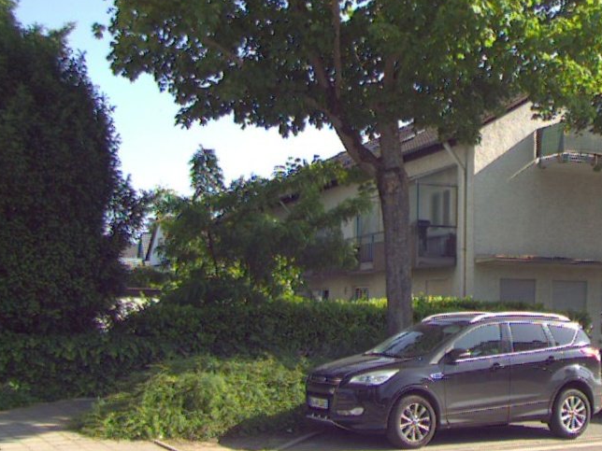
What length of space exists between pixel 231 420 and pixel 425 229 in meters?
16.9

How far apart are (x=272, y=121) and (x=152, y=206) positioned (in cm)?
386

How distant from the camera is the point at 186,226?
1921 centimetres

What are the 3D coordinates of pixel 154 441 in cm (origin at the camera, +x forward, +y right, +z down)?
(1089, -174, 248)

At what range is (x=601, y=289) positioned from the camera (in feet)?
90.8

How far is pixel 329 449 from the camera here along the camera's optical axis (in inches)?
423

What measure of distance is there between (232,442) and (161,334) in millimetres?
6006

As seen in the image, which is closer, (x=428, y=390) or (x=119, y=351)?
(x=428, y=390)

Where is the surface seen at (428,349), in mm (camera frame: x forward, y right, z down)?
(11902, 1683, 1562)

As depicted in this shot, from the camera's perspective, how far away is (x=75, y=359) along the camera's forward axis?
1602cm

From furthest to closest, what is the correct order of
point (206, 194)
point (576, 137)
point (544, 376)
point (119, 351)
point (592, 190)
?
point (592, 190) → point (576, 137) → point (206, 194) → point (119, 351) → point (544, 376)

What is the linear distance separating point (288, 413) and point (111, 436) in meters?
2.64

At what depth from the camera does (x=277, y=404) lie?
12.8 metres

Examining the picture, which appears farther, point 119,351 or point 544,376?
point 119,351

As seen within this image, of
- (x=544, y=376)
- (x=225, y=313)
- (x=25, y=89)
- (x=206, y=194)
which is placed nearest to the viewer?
(x=544, y=376)

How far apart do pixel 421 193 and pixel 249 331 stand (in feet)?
41.9

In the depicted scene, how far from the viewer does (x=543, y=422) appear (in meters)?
13.2

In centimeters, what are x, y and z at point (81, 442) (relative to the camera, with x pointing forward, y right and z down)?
(1093, -261, 248)

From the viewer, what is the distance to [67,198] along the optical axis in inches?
618

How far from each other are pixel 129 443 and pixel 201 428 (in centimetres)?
141

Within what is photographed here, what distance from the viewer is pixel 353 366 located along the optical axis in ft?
37.8

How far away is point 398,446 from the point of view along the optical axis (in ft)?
35.5
